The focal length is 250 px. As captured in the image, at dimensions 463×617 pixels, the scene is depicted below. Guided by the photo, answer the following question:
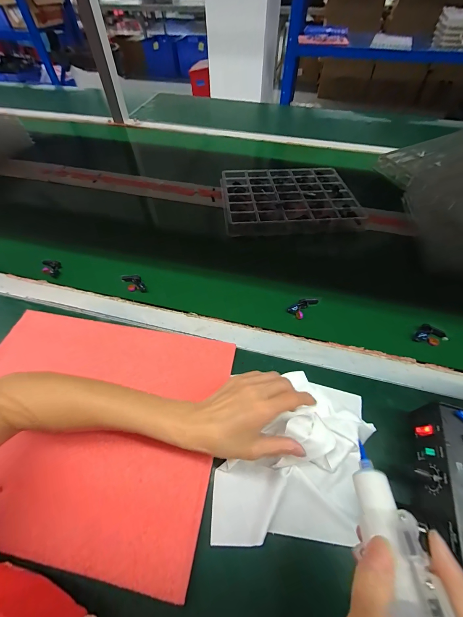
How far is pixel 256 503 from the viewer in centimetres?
26.7

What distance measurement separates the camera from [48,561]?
243 mm

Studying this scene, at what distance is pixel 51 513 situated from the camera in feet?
0.870

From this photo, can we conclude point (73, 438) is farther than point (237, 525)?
Yes

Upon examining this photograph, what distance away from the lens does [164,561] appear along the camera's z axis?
0.242m

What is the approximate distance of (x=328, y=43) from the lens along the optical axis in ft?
6.503

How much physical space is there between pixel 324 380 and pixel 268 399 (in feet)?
0.458

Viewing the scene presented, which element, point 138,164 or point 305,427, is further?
point 138,164

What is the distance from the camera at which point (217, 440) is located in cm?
23.8

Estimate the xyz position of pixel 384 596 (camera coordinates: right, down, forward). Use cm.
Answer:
(8.3, 15.6, 13.8)

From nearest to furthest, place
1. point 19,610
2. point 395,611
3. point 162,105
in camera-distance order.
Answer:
point 395,611, point 19,610, point 162,105

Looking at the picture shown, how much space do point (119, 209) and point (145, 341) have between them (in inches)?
39.37

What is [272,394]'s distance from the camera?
0.253m

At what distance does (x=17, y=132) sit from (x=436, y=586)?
1209 mm

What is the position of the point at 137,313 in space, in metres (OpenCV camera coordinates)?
(-0.153, 0.008, 0.416)

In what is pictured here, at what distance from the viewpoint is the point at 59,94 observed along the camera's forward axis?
1.157 metres

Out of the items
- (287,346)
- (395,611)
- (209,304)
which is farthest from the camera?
(209,304)

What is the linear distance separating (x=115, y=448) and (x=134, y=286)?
254mm

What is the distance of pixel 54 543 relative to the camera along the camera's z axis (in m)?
0.251

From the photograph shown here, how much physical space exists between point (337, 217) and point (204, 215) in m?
0.785

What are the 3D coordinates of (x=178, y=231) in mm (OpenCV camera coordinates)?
(-258, -376, 1249)

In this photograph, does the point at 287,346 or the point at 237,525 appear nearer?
the point at 237,525

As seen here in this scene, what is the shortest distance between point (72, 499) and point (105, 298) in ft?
0.916
